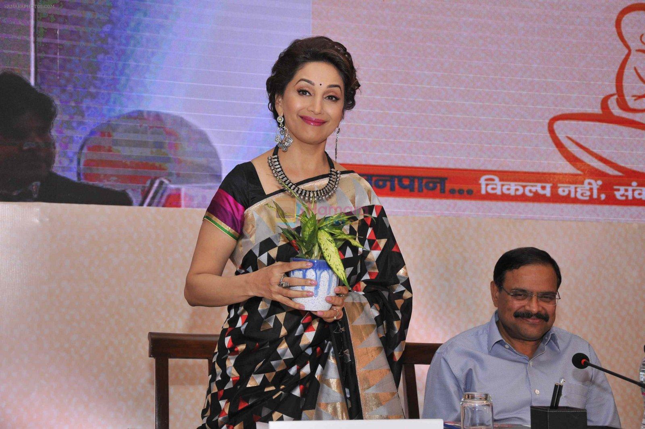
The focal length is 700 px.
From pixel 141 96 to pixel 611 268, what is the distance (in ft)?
8.30

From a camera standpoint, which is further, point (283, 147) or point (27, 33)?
point (27, 33)

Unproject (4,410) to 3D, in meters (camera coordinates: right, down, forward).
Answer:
(-1.36, 0.84, 2.99)

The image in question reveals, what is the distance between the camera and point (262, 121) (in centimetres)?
334

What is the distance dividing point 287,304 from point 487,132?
7.21ft

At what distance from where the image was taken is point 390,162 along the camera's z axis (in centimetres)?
346

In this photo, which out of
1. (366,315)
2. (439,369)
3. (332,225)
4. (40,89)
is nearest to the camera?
(332,225)

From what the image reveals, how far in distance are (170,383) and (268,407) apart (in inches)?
55.7

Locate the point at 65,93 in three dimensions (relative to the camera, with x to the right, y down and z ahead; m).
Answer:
(-1.14, -0.54, 3.11)

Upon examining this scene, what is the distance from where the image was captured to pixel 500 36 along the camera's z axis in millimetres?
3635

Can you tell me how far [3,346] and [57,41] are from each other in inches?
53.7

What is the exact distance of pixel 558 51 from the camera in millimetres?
3695

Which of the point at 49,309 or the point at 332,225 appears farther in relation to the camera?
the point at 49,309

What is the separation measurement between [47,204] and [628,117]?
299 cm

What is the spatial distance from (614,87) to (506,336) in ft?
5.83

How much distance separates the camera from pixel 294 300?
168 centimetres

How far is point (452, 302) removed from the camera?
3512 mm

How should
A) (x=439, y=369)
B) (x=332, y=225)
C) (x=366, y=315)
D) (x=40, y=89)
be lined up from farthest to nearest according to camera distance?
1. (x=40, y=89)
2. (x=439, y=369)
3. (x=366, y=315)
4. (x=332, y=225)

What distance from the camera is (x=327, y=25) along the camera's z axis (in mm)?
3414

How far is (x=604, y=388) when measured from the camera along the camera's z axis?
262 centimetres

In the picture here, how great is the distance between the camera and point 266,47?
3357 mm

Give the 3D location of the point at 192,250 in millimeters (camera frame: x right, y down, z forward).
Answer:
(-599, 166, 3223)
